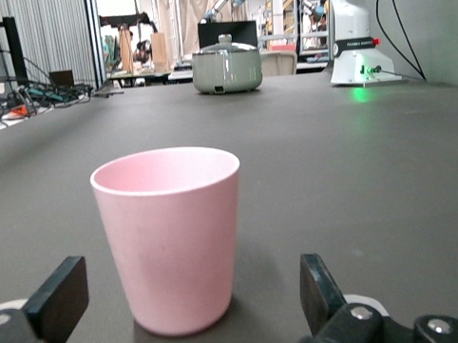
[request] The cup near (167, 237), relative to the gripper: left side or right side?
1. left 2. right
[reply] 1
